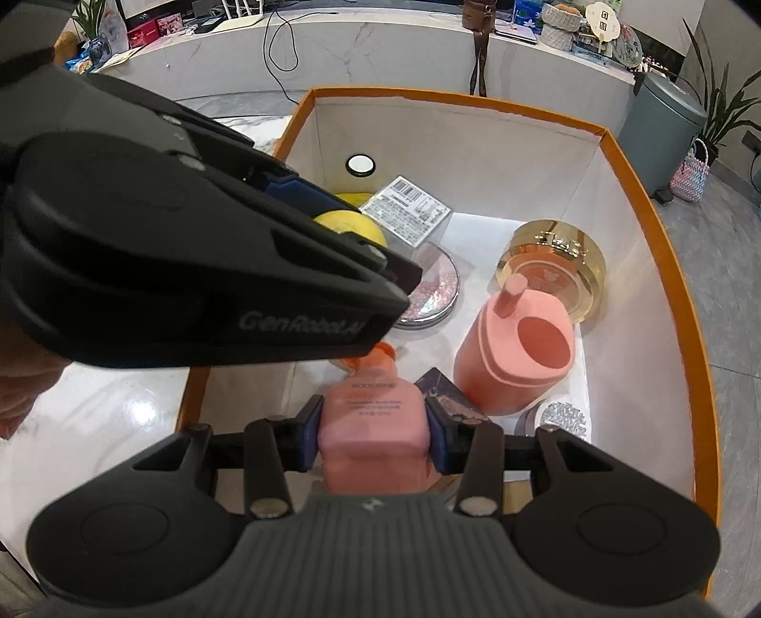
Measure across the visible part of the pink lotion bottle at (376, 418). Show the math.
Real span ≈ 3.5 cm
Opposite edges: (320, 422), (426, 416)
Span in pixels = √((426 - 320)² + (422 - 416)²) = 106 px
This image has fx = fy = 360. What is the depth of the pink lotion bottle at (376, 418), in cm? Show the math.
Distance from the camera = focal length × real span / span in pixels = 360 × 3.5 / 106 = 11.9 cm
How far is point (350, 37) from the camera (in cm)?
91.9
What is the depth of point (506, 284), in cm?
15.7
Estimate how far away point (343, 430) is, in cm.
10.9
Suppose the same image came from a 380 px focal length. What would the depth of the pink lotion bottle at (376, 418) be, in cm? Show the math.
Distance from the camera = focal length × real span / span in pixels = 380 × 3.5 / 106 = 12.5 cm
